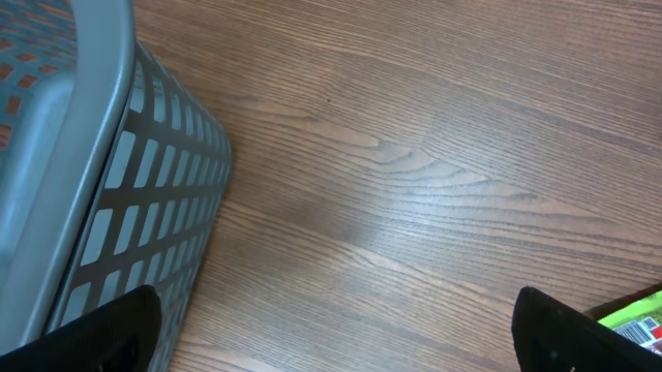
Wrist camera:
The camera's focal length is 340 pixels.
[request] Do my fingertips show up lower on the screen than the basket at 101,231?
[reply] yes
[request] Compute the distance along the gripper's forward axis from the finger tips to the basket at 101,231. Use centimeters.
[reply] approx. 6.3cm
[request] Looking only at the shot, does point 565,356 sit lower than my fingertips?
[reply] yes
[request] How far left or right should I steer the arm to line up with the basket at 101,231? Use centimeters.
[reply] 11.0cm left
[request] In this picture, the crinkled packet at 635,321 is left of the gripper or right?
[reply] right
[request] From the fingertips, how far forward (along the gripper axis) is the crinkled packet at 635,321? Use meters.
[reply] approx. 0.188m
